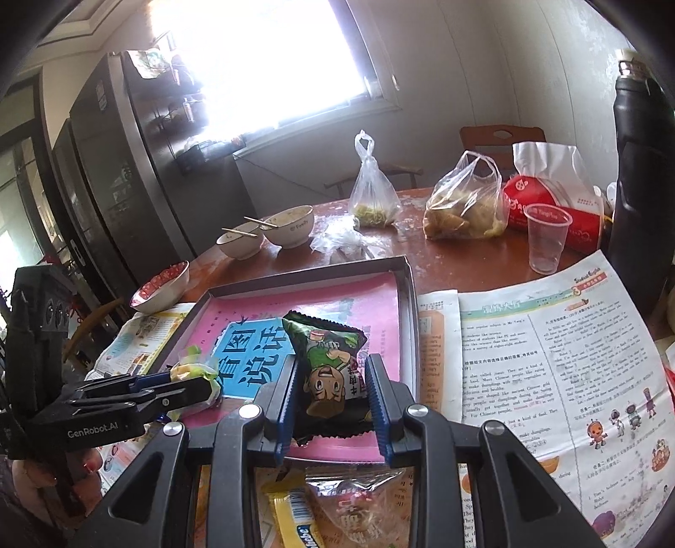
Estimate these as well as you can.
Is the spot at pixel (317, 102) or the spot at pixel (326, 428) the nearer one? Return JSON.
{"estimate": "spot at pixel (326, 428)"}
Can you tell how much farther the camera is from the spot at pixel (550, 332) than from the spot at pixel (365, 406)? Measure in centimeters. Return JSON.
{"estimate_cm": 7.6}
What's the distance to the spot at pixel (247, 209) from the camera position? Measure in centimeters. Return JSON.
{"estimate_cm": 131.8}
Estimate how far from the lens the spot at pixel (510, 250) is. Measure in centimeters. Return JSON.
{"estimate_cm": 30.5}
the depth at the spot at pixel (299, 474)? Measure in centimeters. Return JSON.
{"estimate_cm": 16.1}
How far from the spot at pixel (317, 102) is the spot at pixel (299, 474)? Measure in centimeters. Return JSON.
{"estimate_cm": 144.4}
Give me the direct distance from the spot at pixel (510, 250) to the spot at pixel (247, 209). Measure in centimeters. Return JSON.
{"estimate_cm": 131.5}
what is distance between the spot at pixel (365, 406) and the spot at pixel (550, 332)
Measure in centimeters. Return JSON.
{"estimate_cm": 20.9}
